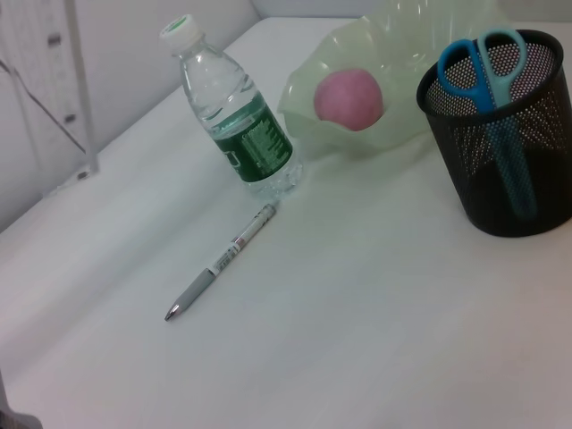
Input: Does the bottle at <227, 103> measure less than 1.4 inches from side to side? True or false?
Output: False
Input: Along whichever side is longest, how long is the bottle at <227, 103>? (in inches)
Output: About 7 inches
Input: How far back from the lens is the scissors at <509, 154>? (in inches)
Output: About 12 inches
Input: Depth of the bottle at <227, 103> from the viewer? (in inches)
Output: About 18 inches
